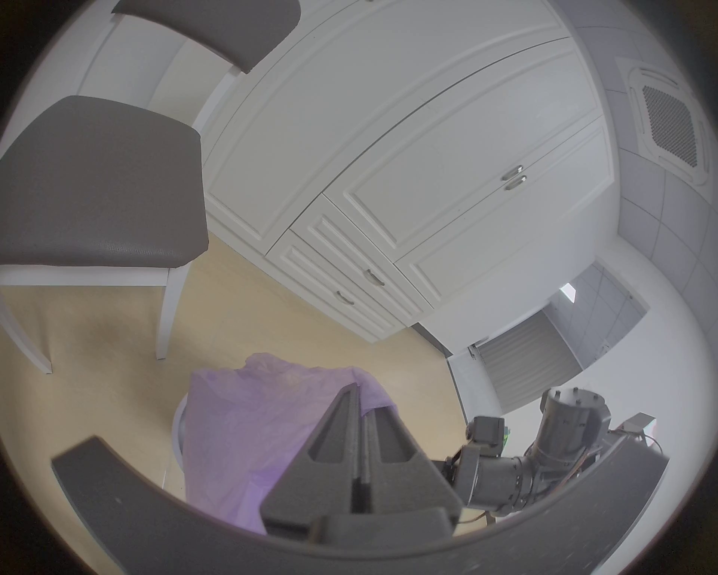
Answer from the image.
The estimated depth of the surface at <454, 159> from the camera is 53.3 centimeters.
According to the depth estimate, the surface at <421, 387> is 138.0 centimeters from the camera.
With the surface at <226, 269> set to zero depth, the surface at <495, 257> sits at 11.5 centimeters.
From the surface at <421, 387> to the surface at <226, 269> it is 149.5 centimeters.
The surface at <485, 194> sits 60.5 centimeters from the camera.
